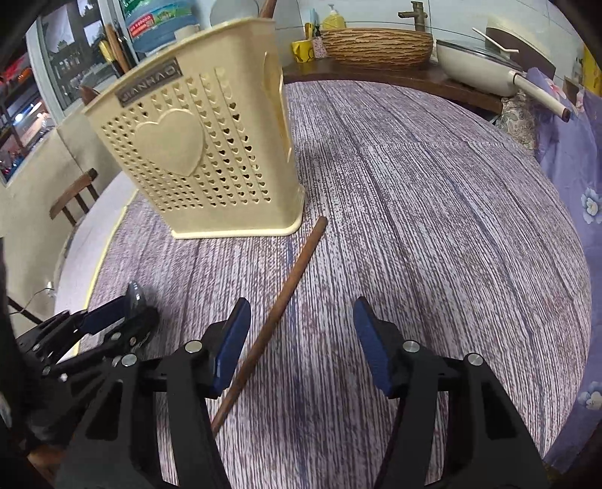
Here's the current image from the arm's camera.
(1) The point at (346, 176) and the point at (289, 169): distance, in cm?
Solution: Close to 8.1 centimeters.
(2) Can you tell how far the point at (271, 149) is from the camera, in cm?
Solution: Estimated at 12.7 centimeters.
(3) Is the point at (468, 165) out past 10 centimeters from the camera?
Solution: Yes.
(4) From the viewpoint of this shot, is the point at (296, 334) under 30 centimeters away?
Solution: Yes.
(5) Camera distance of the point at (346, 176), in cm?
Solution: 21.8 centimeters from the camera.
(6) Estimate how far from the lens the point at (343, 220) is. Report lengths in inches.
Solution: Estimated at 7.3 inches.
